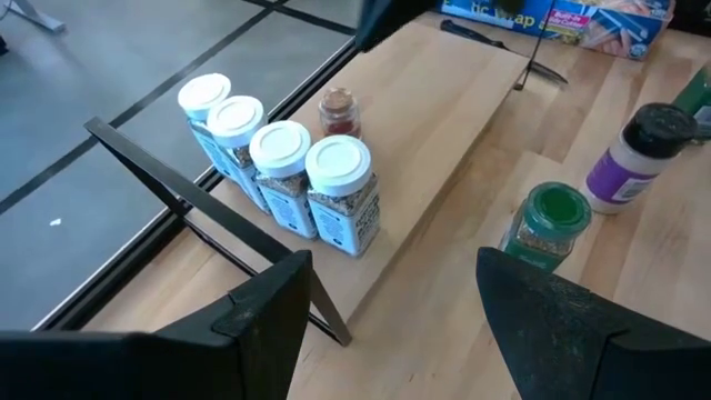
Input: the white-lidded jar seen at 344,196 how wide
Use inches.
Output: Just about 2.1 inches.
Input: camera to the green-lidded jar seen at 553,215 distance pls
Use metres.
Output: Around 0.256 metres.
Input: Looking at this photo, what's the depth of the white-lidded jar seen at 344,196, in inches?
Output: 9.5 inches, roughly.
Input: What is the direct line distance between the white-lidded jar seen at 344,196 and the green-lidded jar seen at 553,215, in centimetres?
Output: My estimate is 15.0 centimetres.
